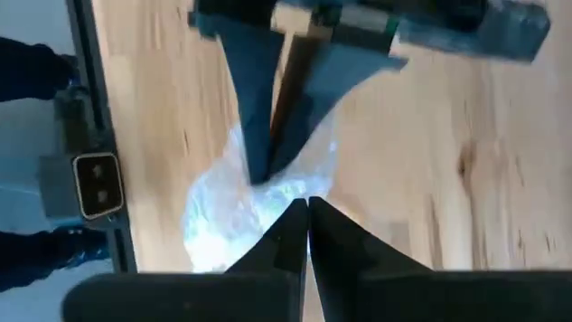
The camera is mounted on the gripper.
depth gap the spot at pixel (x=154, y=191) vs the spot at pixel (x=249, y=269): 0.180 m
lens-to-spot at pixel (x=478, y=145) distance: 0.244 m
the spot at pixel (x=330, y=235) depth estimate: 0.077 m
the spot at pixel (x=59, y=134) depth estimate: 0.194 m
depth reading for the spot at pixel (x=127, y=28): 0.227 m
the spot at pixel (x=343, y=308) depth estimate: 0.068 m
